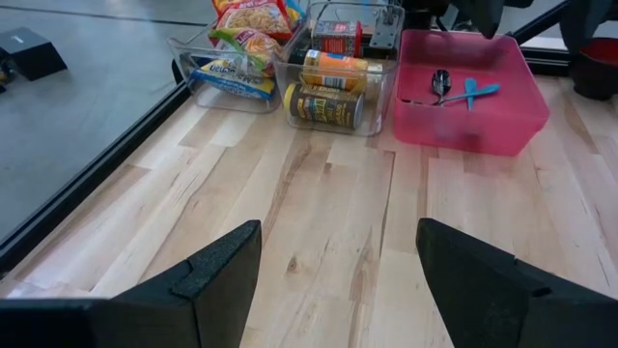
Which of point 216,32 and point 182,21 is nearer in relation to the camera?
point 216,32

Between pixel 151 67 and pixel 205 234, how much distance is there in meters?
2.85

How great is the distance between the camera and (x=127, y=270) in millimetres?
313

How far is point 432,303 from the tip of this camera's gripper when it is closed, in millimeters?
221

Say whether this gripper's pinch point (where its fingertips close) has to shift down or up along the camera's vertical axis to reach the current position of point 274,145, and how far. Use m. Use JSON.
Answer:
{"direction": "up", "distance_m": 0.064}

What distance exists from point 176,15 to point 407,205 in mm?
4067

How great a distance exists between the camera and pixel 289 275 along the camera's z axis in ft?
1.00

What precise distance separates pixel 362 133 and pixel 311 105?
0.08 m

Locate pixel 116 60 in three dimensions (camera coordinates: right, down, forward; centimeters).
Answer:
(-175.6, -104.8, 278.3)

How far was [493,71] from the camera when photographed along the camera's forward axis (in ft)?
1.81

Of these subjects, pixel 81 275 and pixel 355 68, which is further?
pixel 355 68

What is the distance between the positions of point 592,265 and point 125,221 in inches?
19.40

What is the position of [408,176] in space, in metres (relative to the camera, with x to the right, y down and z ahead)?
(0.123, -0.001, 0.396)

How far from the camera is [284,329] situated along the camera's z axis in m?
0.27

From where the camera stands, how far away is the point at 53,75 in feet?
8.59

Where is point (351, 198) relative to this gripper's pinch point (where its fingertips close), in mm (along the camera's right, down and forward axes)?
(38, 6, 262)

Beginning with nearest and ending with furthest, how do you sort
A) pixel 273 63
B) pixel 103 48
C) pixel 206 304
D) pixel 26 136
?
pixel 206 304, pixel 273 63, pixel 26 136, pixel 103 48

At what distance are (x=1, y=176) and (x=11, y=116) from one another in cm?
70.4

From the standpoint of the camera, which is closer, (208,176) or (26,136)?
(208,176)

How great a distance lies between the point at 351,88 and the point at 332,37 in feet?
0.48

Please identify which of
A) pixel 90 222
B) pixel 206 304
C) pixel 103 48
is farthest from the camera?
pixel 103 48

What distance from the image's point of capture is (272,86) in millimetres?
491

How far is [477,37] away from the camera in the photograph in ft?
1.80

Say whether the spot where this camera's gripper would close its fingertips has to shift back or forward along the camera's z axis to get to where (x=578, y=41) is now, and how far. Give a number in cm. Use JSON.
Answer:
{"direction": "forward", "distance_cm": 7.3}

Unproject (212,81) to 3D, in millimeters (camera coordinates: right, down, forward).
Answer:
(-160, -155, 506)

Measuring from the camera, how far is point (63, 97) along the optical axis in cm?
236.3

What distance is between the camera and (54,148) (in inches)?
76.19
